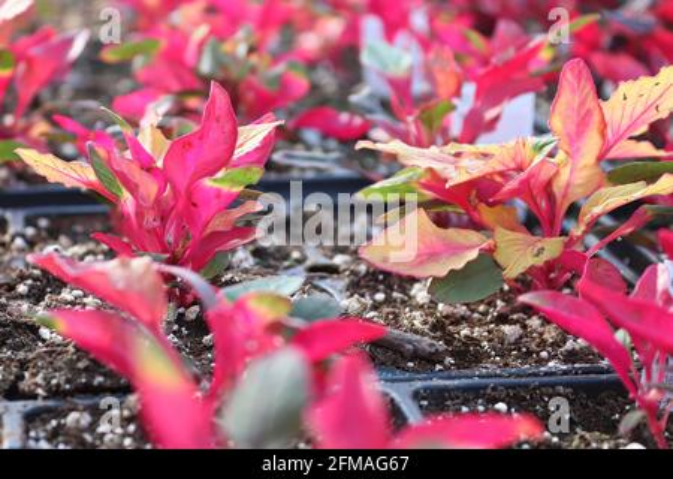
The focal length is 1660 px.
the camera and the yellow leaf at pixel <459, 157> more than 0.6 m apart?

no

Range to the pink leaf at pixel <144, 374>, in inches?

12.3 in

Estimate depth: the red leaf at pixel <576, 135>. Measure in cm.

39.0 cm

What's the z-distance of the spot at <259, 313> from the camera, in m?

0.328 m

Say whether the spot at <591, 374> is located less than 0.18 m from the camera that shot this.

no

